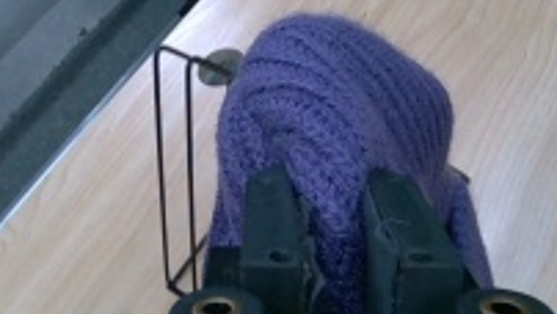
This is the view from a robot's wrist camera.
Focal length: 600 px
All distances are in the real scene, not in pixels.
Euclidean the spot at pixel (42, 155)–the spot at pixel (177, 279): 103 cm.
camera depth of the spot at pixel (467, 141): 48 cm.
more remote of the spot at pixel (183, 249) and the spot at pixel (431, 276): The spot at pixel (183, 249).
measured distance the spot at pixel (128, 133) to the spot at pixel (431, 276): 52 cm.
the spot at pixel (177, 279) compared to the spot at pixel (128, 133), nearer: The spot at pixel (177, 279).
